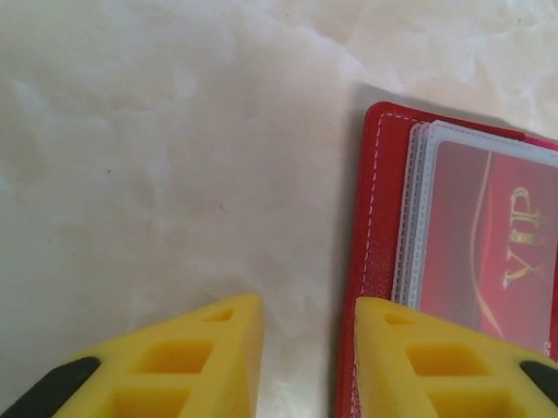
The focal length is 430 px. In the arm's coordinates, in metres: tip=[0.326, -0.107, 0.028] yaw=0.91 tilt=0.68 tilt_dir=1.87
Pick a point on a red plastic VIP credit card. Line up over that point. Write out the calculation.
Red plastic VIP credit card: pixel (499, 243)
Spot straight below the gripper: (282, 300)
Gap right in the picture ≈ 0.062 m
Gap up in the picture ≈ 0.014 m
Picture right, in the arm's axes = (cos(yaw), sin(yaw)) = (cos(0.91), sin(0.91)) = (0.614, 0.790)
Picture up, in the arm's axes = (-sin(yaw), cos(yaw)) = (-0.790, 0.614)
Move = gap right × picture right + gap up × picture up = 0.062 × (0.614, 0.790) + 0.014 × (-0.790, 0.614) = (0.027, 0.058) m
Target = tip + move = (0.326, -0.107) + (0.027, 0.058) = (0.353, -0.049) m
Length of the move = √(0.027² + 0.058²) = 0.064 m
Lined up before moving (within 0.02 m)? 0.064 ≥ 0.02, so no
